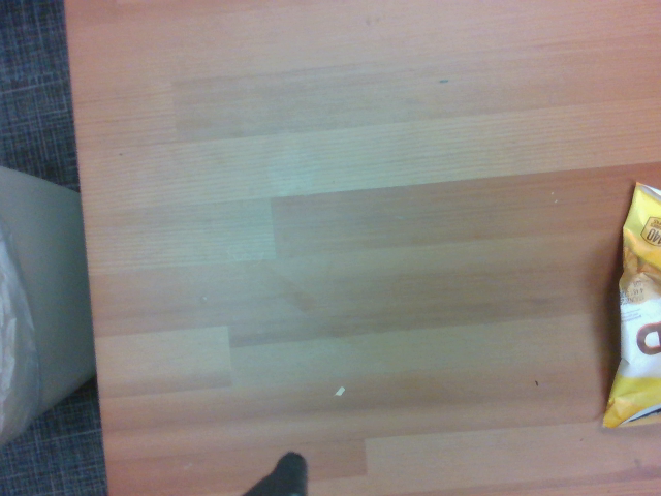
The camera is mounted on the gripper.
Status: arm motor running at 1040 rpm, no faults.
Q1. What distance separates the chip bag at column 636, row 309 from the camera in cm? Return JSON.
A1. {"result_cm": 40.5}

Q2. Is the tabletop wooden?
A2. Yes, it looks wooden.

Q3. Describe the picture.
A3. A wooden tabletop with a yellow and white snack packet at the right edge, a dark gripper tip at the bottom, and a pale bin with a plastic liner beside the table on the left.

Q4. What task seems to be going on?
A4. No clear task is visible, though the gripper may be about to reach for something on the table.

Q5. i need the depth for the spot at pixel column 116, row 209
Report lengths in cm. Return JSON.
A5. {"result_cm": 43.8}

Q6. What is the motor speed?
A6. The arm motor is running at 1040 rpm.

